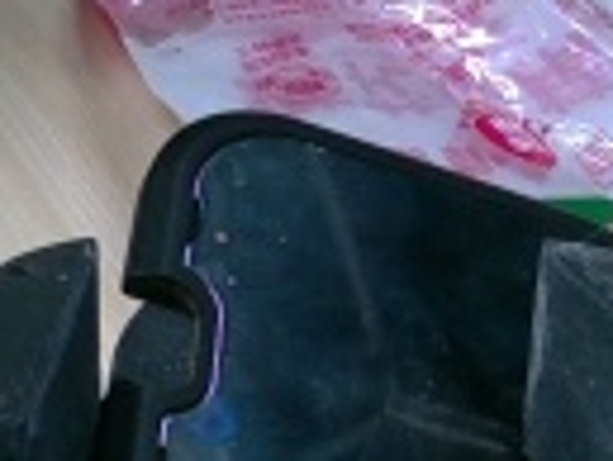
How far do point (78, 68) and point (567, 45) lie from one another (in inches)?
5.36

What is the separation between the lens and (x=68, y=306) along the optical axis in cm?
8.6

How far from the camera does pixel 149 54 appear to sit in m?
0.266

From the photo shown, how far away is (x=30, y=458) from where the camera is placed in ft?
0.231

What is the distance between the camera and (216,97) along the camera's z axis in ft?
0.835

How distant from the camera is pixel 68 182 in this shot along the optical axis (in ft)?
0.881

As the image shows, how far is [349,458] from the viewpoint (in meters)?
0.102

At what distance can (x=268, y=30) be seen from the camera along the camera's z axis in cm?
27.9

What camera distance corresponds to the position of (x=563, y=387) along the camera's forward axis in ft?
0.319

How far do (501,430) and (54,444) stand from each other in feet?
0.175

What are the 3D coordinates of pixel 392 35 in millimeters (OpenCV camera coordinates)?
(22, -52, 281)

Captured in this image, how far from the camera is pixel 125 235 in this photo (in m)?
0.258

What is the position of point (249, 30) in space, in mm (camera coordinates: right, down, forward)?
(-16, -53, 279)

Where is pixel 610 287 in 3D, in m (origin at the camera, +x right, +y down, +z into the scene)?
(0.027, 0.005, 0.093)

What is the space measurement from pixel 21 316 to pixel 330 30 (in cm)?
20.6
